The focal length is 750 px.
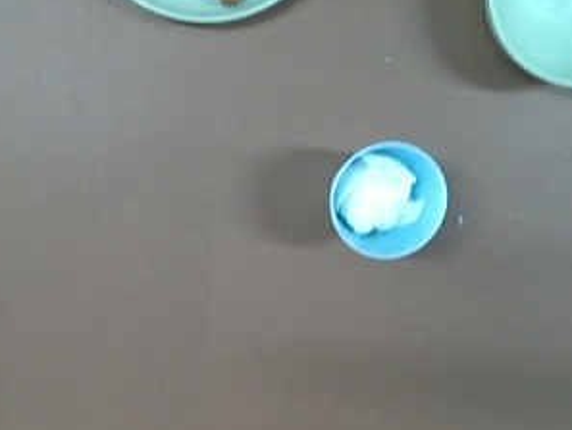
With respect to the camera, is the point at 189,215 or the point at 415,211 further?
the point at 189,215

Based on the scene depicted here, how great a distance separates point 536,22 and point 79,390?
1.474 ft

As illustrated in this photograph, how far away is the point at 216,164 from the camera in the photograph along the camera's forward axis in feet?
1.94

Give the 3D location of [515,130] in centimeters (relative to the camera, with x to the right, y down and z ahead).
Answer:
(17.0, -6.1, 60.5)

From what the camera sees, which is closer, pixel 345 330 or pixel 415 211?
pixel 415 211

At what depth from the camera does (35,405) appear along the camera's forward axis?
1.967 feet

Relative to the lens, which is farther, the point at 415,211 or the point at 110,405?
the point at 110,405

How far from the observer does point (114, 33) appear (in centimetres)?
57.6

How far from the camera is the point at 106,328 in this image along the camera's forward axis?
0.60 meters

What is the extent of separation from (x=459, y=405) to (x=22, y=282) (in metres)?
0.37

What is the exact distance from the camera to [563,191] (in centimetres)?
61.2

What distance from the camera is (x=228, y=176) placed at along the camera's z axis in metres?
0.59

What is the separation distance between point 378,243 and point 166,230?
0.17 meters

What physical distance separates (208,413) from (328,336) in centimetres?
11.8

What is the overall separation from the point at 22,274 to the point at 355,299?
27.1 cm

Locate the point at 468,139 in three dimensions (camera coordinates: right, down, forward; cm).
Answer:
(13.6, -5.5, 60.4)

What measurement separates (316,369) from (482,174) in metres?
0.20

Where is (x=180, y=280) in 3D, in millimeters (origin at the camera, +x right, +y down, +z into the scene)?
(-86, 53, 598)

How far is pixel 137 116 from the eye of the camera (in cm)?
58.3

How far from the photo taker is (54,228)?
587mm

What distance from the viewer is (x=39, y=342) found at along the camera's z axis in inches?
23.40
